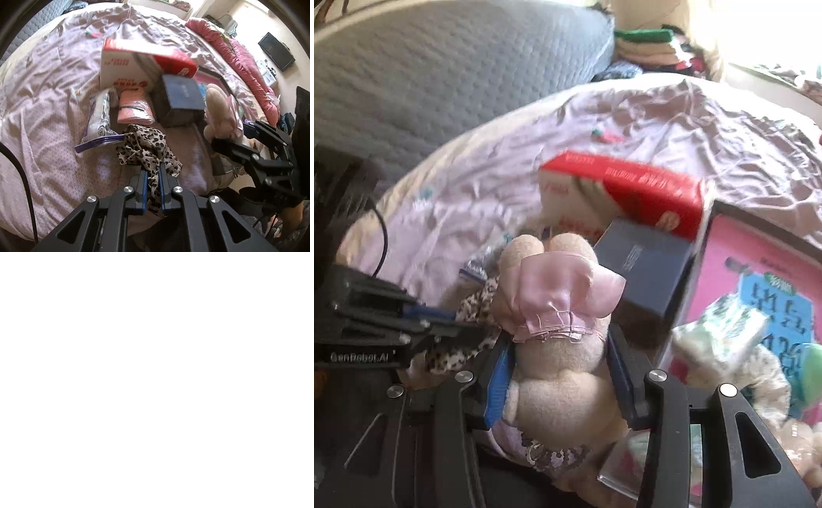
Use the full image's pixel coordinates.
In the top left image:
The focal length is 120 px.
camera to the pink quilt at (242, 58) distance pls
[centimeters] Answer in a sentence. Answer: Along the camera's viewing axis, the pink quilt at (242, 58) is 64.1 centimeters out.
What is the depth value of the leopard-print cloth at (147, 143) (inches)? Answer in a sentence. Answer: Along the camera's viewing axis, the leopard-print cloth at (147, 143) is 4.6 inches out.
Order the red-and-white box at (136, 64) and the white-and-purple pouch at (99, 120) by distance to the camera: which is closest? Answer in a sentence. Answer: The red-and-white box at (136, 64) and the white-and-purple pouch at (99, 120) differ in depth, and the closer of them is the white-and-purple pouch.
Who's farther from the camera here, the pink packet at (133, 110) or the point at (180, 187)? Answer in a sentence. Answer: When the pink packet at (133, 110) and the point at (180, 187) are compared by camera distance, the farther is the pink packet at (133, 110).
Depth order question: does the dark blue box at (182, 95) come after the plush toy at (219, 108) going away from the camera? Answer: yes
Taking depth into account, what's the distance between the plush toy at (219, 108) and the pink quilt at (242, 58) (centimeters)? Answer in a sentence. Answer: A string stretched from the plush toy at (219, 108) to the pink quilt at (242, 58) would measure 110.1 centimeters.
